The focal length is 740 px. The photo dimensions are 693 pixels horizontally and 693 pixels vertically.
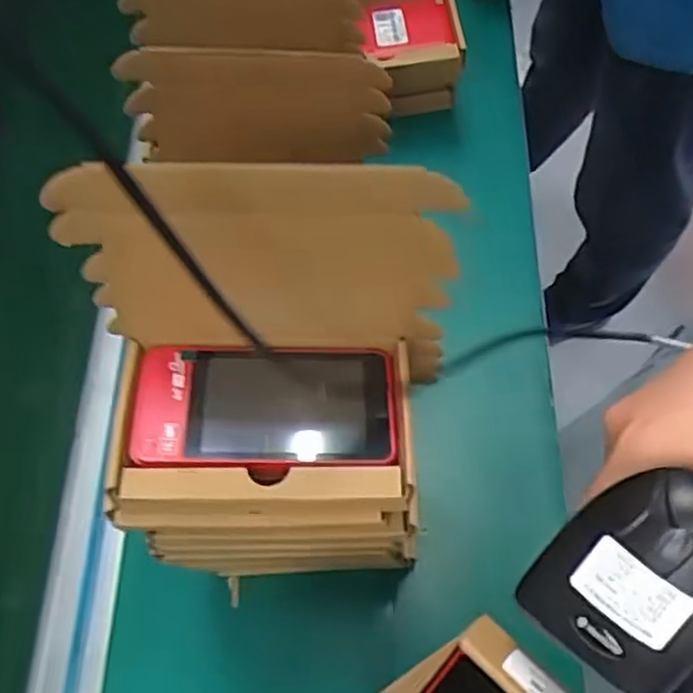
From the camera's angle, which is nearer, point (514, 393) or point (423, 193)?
point (423, 193)

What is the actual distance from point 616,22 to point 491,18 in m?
0.148

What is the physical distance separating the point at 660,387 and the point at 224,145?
0.310 meters

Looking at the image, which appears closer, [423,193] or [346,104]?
[423,193]

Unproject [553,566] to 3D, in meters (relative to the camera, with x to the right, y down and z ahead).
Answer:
(0.082, 0.088, 0.294)

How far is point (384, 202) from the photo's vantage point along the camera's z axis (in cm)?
28.8

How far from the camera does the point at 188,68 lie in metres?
0.427

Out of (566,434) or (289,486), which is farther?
(566,434)

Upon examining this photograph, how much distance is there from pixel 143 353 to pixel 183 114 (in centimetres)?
17.9

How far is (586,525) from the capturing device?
0.953 ft

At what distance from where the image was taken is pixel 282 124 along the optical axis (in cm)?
47.0

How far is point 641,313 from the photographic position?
4.155 ft

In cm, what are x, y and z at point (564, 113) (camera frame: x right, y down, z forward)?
(35.5, -38.0, 120.8)

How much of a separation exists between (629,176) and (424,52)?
1.419 feet

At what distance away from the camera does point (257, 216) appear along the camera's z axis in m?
0.288

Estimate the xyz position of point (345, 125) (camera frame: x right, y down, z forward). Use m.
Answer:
(-0.001, -0.143, 0.478)

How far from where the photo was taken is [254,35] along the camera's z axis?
514mm

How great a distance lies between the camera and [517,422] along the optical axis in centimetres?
52.7

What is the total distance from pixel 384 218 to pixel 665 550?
16.2 cm

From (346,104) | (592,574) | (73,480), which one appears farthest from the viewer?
(73,480)

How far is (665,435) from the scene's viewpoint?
0.293 m

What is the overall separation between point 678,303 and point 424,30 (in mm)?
824

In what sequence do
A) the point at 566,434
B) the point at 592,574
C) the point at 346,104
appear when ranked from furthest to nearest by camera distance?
the point at 566,434 > the point at 346,104 > the point at 592,574
